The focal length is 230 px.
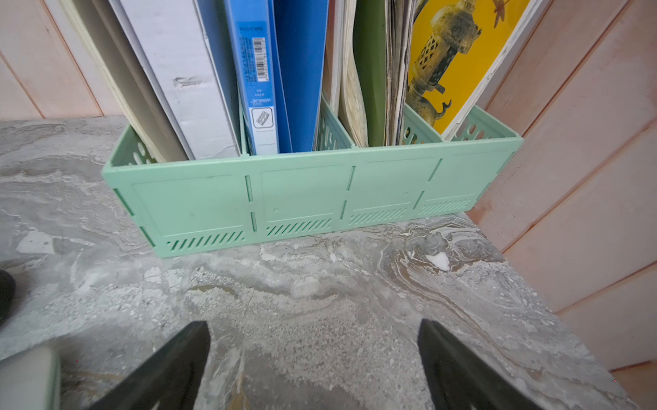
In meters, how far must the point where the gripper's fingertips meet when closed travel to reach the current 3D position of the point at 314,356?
0.08

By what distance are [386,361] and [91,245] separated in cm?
26.2

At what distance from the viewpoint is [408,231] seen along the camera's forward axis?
0.24 metres

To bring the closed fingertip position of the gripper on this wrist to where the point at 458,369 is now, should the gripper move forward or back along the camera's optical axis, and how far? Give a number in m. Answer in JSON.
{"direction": "back", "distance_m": 0.023}

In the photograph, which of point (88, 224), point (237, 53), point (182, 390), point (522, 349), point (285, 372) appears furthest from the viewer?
point (88, 224)

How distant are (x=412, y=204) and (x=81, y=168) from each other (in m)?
0.37

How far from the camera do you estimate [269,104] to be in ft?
0.49

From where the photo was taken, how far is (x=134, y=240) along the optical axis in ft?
0.69

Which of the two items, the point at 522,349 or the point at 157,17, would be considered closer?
the point at 157,17

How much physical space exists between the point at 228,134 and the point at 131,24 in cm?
8.5

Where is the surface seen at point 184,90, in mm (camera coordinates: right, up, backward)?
(-93, 74, -163)

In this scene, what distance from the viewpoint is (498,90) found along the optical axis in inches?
10.65

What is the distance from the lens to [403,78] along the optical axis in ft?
0.61

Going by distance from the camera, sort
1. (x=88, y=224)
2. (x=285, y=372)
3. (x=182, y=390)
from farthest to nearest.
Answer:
(x=88, y=224) → (x=285, y=372) → (x=182, y=390)

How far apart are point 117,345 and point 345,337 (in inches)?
6.19

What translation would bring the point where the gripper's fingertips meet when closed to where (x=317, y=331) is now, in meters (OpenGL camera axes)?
(0.001, -0.040, -0.076)

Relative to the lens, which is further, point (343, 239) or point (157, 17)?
point (343, 239)

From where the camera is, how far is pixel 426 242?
23.6cm

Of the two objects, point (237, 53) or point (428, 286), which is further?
point (428, 286)

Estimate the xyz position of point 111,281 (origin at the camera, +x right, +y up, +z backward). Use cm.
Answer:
(-16.4, -5.9, -18.4)

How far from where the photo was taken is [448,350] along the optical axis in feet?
0.25

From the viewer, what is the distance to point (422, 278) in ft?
0.68

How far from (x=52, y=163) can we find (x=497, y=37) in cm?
48.3

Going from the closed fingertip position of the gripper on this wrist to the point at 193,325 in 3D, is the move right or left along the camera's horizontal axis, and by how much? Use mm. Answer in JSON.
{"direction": "left", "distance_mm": 47}

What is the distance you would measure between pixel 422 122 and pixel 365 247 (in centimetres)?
12.3

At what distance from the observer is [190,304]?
17.6 centimetres

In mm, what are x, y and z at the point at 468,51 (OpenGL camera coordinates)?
(148, 136, -222)
